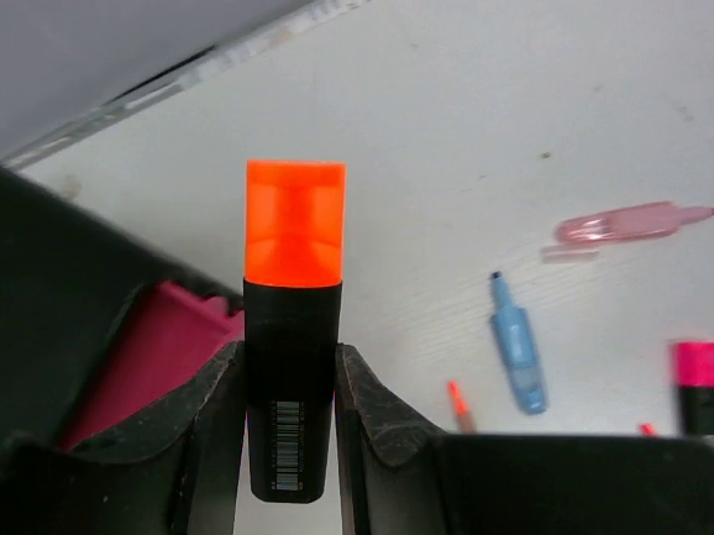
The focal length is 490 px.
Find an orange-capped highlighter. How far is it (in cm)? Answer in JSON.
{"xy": [295, 198], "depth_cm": 12.5}
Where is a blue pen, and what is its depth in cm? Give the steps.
Position in the image: (509, 320)
Opposite edges: (495, 274), (538, 413)
Apparent span = sqrt((538 - 495)**2 + (413 - 274)**2) = 145 px
Real span ~ 11.5 cm
Distance from the camera = focal length * real span / apparent span = 490 * 11.5 / 145 = 38.9 cm
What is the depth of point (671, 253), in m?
0.380
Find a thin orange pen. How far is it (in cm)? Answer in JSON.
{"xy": [465, 420], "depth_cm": 38.9}
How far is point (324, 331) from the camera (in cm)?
13.5
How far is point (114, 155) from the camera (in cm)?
50.8
